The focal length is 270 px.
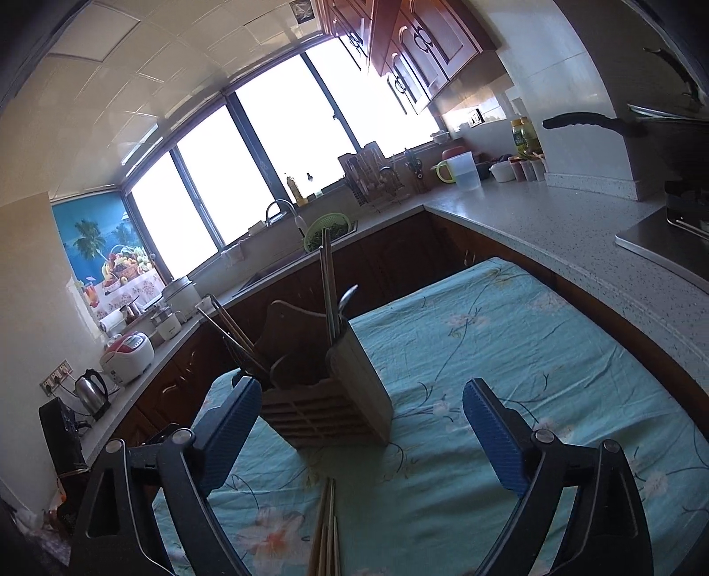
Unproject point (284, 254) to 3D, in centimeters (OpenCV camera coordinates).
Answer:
(-51.9, -34.1, 182.4)

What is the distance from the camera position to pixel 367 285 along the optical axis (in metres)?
1.364

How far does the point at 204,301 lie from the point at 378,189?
1.295 m

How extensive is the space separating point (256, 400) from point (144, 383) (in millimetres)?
1267

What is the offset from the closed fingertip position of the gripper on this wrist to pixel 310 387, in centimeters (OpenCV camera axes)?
(-4.9, 4.6, 12.7)

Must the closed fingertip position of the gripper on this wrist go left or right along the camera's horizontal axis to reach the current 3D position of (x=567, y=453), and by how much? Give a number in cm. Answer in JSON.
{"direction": "right", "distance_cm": 6.1}

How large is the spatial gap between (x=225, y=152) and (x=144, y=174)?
2.915 feet

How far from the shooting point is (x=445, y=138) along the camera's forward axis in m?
1.558

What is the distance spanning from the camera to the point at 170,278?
2044 millimetres

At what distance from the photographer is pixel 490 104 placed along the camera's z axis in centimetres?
96.1

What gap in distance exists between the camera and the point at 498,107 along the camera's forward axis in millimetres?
915

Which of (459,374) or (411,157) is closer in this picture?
(459,374)

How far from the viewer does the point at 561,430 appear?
183 mm

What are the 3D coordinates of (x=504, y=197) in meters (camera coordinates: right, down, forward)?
(0.449, -0.329, 0.712)

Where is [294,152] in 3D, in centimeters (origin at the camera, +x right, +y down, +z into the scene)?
(-46.7, -109.4, 171.6)

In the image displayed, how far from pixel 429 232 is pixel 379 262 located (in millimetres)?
283

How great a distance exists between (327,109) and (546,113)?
5.284 feet

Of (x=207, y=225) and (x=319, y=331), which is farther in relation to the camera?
(x=207, y=225)

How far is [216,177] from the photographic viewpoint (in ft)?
5.813

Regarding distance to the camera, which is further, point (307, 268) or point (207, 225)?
point (207, 225)

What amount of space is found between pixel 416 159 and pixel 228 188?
4.644 ft

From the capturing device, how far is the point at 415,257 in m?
1.302

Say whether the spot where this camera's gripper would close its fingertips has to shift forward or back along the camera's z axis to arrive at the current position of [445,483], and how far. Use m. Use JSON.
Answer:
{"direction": "forward", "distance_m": 0.077}

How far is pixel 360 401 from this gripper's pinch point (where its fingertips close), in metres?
0.144

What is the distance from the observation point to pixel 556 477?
1.85 inches

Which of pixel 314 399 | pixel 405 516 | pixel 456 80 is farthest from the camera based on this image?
pixel 456 80

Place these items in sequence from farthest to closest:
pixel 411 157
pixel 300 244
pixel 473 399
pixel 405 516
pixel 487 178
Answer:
pixel 300 244
pixel 411 157
pixel 487 178
pixel 405 516
pixel 473 399
